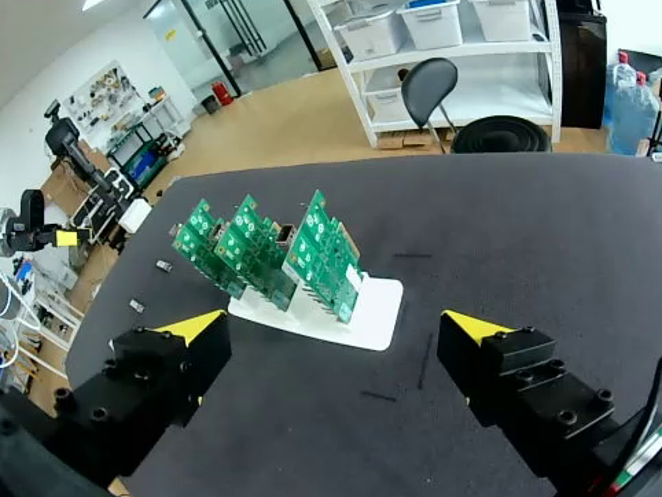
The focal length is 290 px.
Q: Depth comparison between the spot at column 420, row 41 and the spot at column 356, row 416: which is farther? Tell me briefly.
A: I think the spot at column 420, row 41.
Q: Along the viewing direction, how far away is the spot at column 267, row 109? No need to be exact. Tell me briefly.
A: That's 295 centimetres.
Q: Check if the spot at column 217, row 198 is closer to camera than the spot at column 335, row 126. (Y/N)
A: Y.
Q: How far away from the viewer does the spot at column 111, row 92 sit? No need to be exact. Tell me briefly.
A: About 266 centimetres from the camera.
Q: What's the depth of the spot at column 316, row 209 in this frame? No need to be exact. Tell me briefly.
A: Maybe 21 centimetres.
